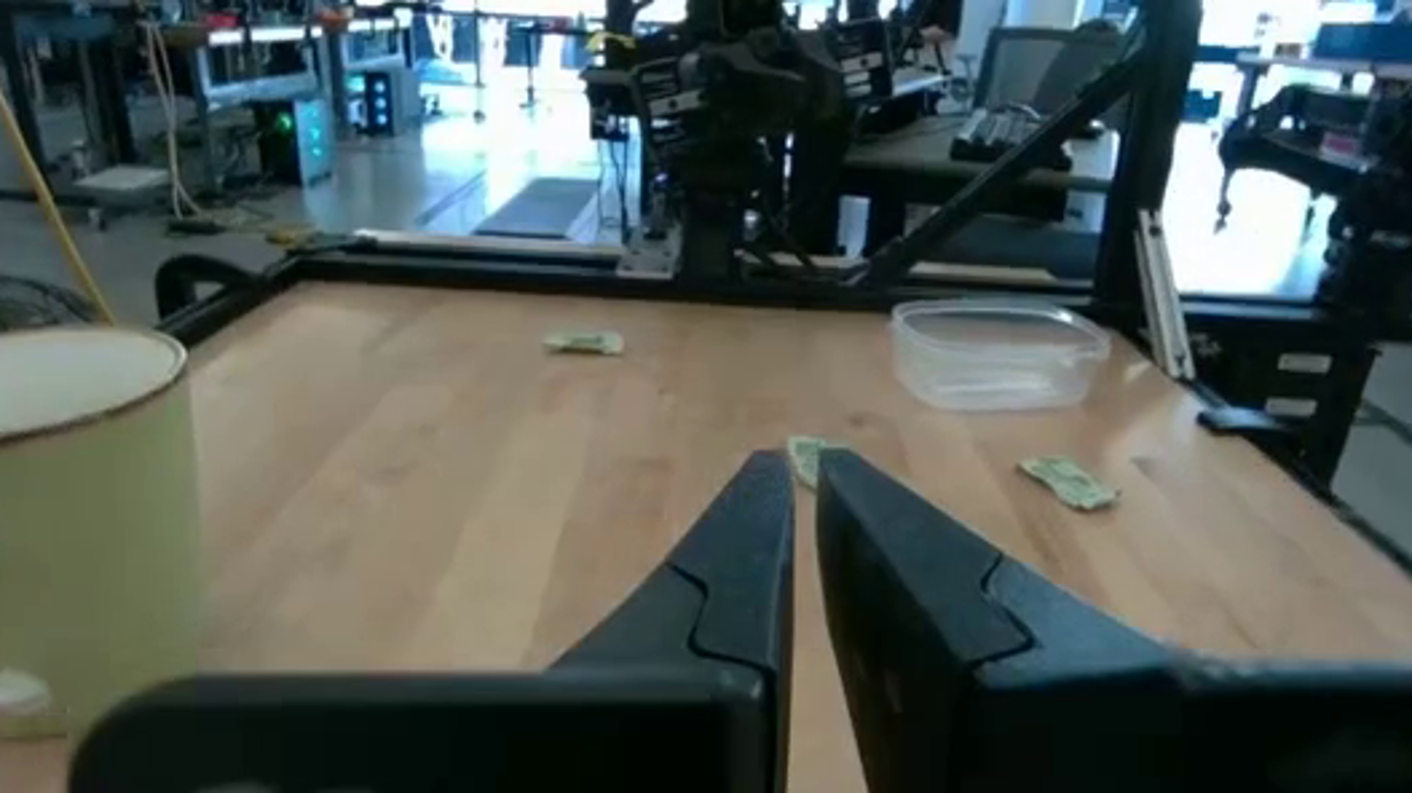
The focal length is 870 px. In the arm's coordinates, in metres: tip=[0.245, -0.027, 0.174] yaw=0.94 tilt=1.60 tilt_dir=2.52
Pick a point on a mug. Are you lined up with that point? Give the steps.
Mug: at (28, 580)
Going straight down, the gripper lands: below the image
Gap right in the image ~ -0.226 m
Gap up in the image ~ 0.138 m
Image right, in the arm's axes = (cos(yaw), sin(yaw)) = (cos(0.94), sin(0.94)) = (0.590, 0.808)
Image up, in the arm's axes = (-sin(yaw), cos(yaw)) = (-0.808, 0.590)
Move = gap right * image right + gap up * image up = -0.226 * (0.590, 0.808) + 0.138 * (-0.808, 0.590) = (-0.245, -0.101) m
Target = tip + move = (0.245, -0.027) + (-0.245, -0.101) = (0.000, -0.128) m
Length of the move = sqrt((-0.245)**2 + (-0.101)**2) = 0.265 m
Lined up (within 0.02 m)? 0.265 >= 0.02, so no
